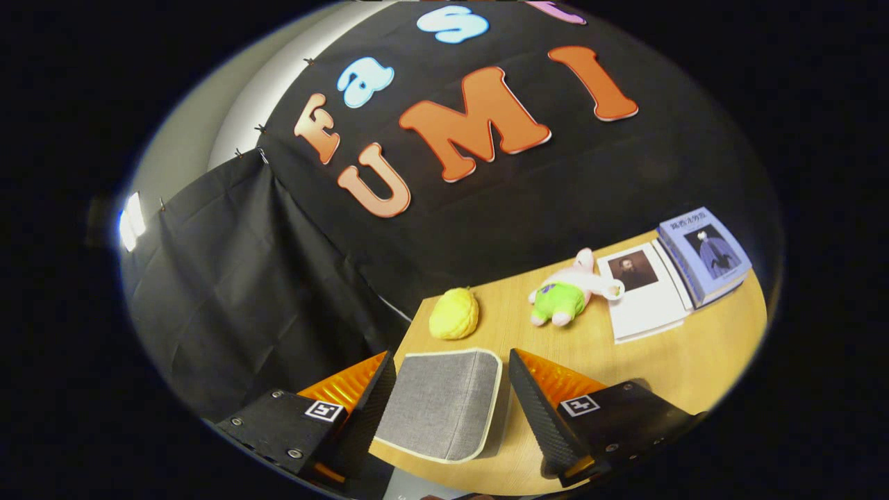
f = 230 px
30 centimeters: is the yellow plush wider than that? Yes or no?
no
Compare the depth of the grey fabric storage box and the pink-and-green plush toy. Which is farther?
the pink-and-green plush toy
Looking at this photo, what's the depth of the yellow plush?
61.4 centimeters
